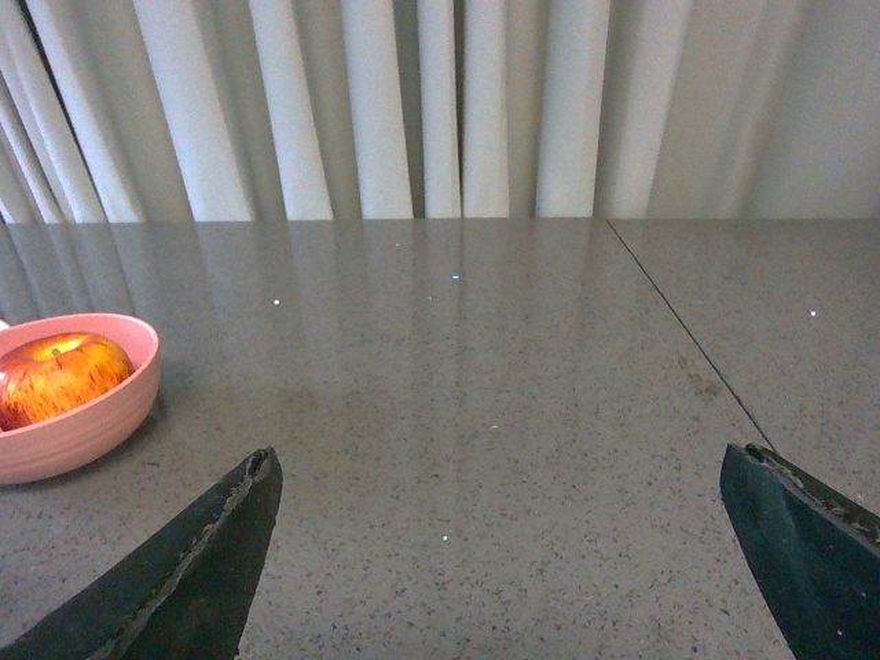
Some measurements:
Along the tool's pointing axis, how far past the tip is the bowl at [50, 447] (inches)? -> about 4.8 in
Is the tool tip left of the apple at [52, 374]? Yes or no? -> no
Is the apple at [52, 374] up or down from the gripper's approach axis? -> down
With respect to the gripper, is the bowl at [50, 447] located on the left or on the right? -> left
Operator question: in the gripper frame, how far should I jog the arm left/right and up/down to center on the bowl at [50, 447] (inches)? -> left by 7.7 in, down by 4.2 in
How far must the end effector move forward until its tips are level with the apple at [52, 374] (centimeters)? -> about 16.1 cm
